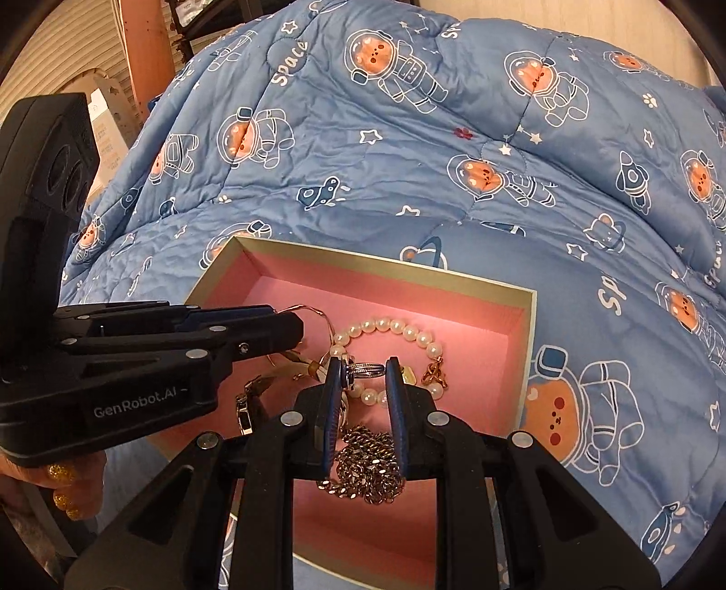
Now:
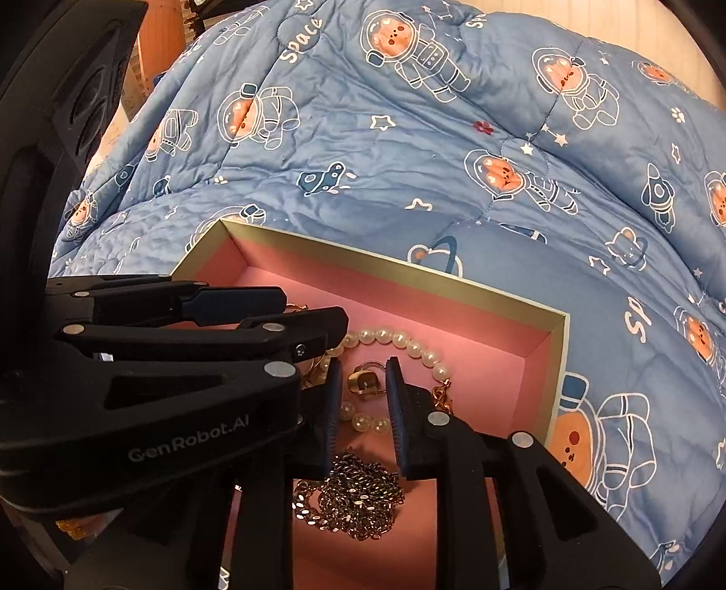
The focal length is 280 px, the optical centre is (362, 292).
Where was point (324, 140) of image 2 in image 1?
[318, 157]
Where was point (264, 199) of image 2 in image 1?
[268, 215]
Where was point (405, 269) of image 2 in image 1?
[396, 267]
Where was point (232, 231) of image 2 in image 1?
[245, 245]
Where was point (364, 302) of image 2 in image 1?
[364, 298]
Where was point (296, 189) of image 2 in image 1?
[296, 204]
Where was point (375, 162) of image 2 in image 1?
[367, 174]
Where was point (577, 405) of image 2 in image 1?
[559, 374]
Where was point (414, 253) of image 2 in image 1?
[406, 253]
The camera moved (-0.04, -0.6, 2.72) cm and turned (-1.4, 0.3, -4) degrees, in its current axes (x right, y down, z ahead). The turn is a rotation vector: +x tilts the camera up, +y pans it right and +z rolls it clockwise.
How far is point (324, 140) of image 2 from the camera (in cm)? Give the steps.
Match in image 1: (318, 157)
Lens distortion: too large to triangulate
Depth by eye ≈ 27.0 cm
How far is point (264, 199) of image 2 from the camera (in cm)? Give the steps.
Match in image 1: (268, 215)
Lens distortion: too large to triangulate
Depth by eye ≈ 25.0 cm
